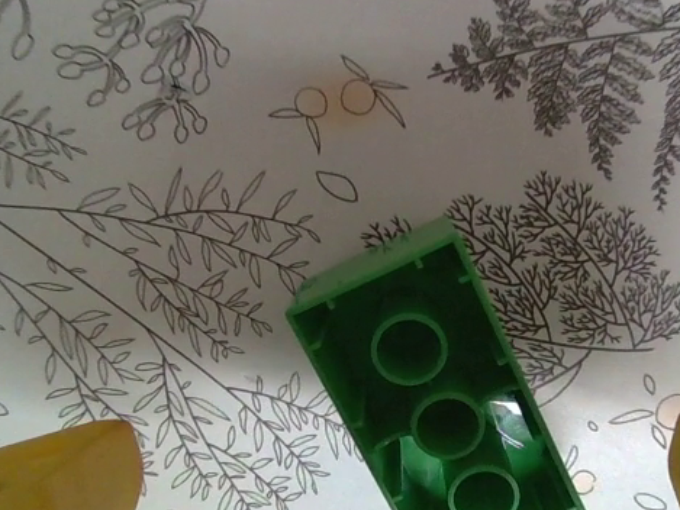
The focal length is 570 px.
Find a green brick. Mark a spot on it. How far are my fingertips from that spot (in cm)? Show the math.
Where the fingertips would meet: pixel (404, 443), depth ~ 9.4 cm
Green brick: pixel (440, 446), depth ~ 10.3 cm
Ahead = object depth - fingertip depth = 10.3 - 9.4 = 0.9 cm
Right of the fingertips ~ 0.7 cm
Down from the fingertips ~ 0.4 cm
Total distance = sqrt(ahead**2 + right**2 + down**2) = sqrt(0.9**2 + 0.7**2 + 0.4**2) = 1.2 cm
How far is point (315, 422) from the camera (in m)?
0.12
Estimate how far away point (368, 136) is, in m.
0.11
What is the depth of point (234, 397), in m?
0.12
